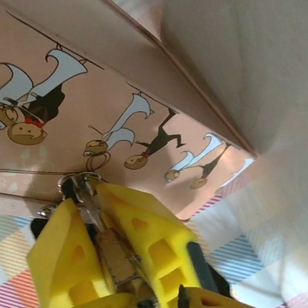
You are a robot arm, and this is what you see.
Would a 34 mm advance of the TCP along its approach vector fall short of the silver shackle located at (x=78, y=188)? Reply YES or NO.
YES
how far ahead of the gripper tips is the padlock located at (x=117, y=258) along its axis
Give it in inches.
0.4
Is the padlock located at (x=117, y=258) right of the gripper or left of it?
left
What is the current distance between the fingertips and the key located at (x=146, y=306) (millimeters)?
5
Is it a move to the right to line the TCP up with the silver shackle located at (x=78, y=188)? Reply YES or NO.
NO
